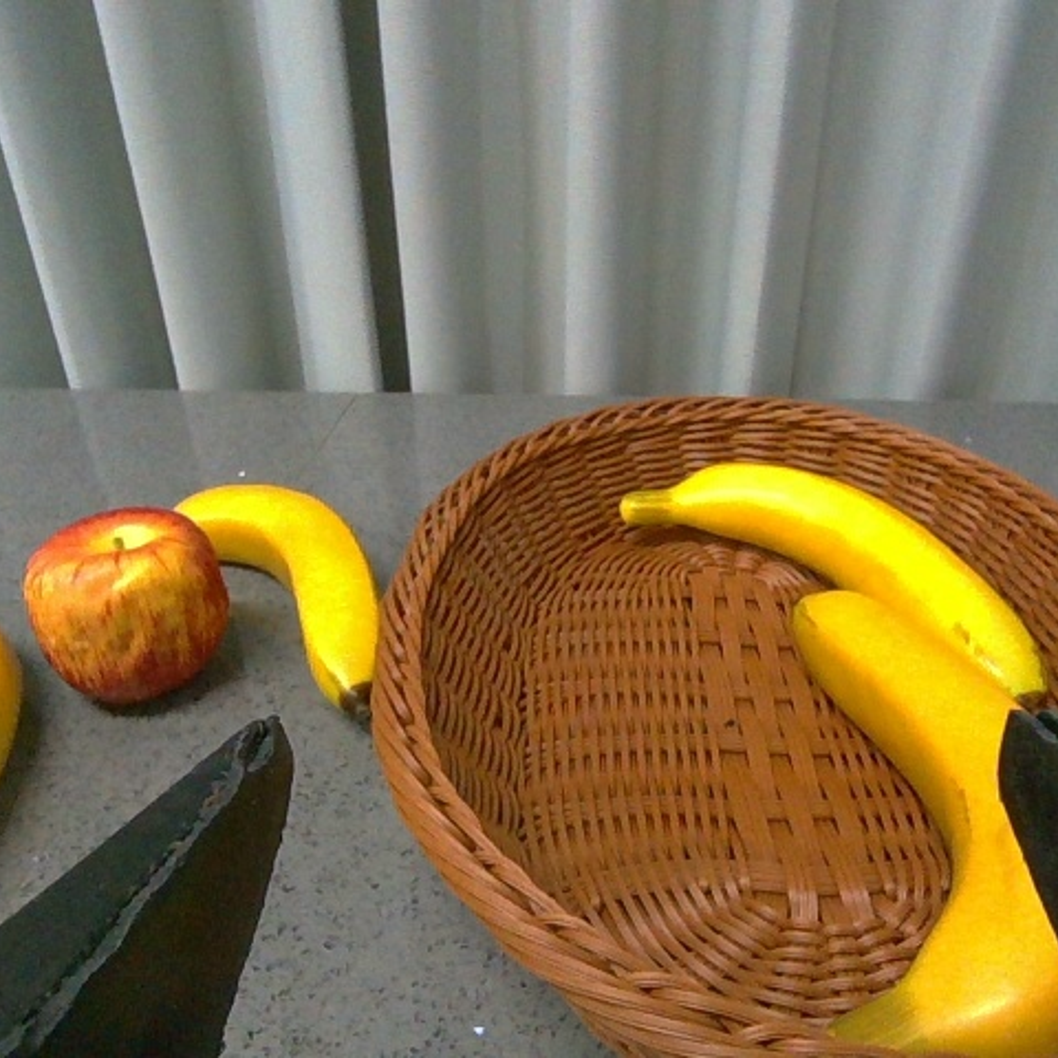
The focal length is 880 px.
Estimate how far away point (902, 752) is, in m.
0.283
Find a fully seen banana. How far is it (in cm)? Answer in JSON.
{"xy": [845, 541], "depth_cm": 37.4}
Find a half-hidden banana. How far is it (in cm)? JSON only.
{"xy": [944, 818], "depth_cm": 25.7}
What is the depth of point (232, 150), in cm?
60.8
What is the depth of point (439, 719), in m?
0.267
